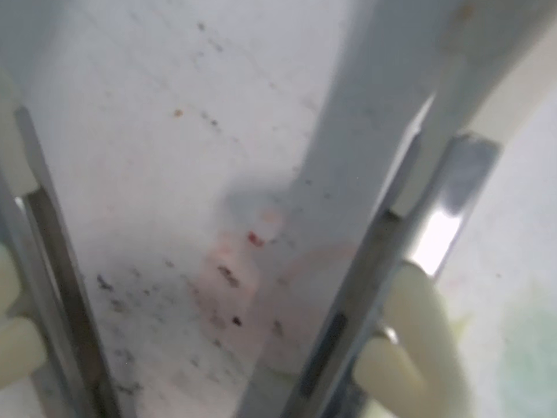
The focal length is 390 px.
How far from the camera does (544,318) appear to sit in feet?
0.32

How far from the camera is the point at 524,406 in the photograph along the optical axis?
103mm

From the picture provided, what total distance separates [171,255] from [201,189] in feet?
0.05

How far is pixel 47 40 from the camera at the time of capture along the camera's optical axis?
0.07 metres

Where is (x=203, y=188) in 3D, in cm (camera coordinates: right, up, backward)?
(-1.6, 0.4, -8.1)

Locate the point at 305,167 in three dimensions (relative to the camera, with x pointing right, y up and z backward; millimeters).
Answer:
(4, 7, -84)

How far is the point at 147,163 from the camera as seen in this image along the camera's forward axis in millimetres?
78

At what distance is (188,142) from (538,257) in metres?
0.08

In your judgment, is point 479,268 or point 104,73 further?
point 479,268

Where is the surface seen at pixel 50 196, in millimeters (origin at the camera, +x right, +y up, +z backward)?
(-45, 3, -70)

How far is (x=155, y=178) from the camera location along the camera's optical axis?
0.258 feet

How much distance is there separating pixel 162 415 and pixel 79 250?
43 mm

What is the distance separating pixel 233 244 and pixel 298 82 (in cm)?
3.3

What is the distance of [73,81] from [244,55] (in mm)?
34

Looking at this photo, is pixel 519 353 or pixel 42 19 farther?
pixel 519 353

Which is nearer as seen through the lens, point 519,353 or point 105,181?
point 105,181

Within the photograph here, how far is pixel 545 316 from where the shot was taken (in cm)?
9.9

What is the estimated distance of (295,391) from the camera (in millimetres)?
91

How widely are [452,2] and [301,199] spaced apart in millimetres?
42

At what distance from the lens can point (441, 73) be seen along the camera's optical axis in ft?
0.28

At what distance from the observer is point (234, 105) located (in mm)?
79
